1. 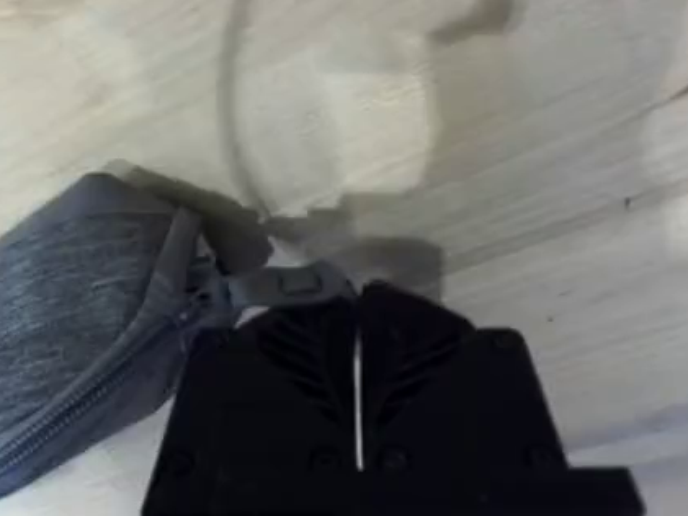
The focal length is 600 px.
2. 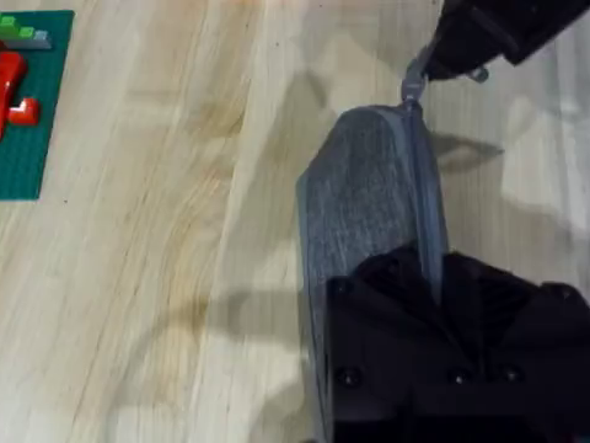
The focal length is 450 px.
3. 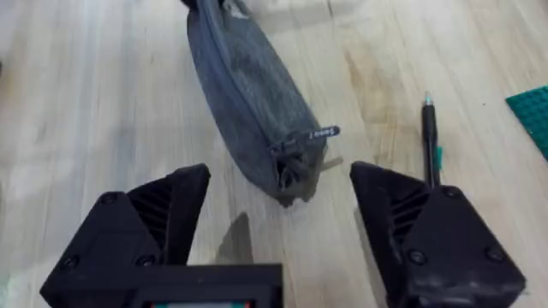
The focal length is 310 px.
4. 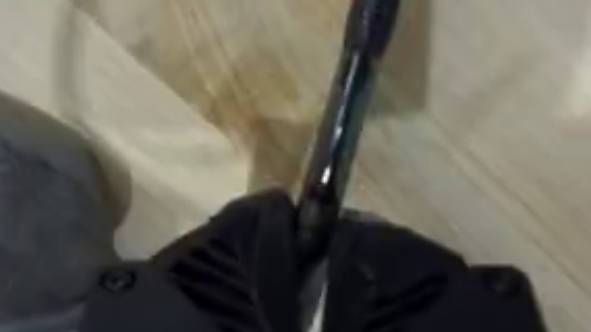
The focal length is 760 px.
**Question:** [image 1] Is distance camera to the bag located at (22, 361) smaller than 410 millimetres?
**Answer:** yes

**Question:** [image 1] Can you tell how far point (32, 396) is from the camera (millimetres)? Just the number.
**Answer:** 175

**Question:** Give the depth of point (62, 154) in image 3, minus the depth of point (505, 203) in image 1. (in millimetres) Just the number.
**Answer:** 127

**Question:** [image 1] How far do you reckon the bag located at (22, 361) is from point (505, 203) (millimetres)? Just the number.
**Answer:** 161

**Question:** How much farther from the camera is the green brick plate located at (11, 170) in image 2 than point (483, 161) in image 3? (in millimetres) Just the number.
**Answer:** 50

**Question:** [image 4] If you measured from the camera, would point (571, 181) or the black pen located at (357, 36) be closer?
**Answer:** black pen located at (357, 36)

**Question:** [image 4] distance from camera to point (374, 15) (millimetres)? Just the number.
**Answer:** 195

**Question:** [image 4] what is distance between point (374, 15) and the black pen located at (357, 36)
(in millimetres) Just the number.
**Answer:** 7

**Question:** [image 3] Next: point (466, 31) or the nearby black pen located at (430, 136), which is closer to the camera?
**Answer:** nearby black pen located at (430, 136)

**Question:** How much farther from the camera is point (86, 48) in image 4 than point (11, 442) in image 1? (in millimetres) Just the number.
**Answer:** 70

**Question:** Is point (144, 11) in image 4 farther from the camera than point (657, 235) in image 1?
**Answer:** yes

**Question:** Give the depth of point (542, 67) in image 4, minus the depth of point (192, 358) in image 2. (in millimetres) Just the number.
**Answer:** -36

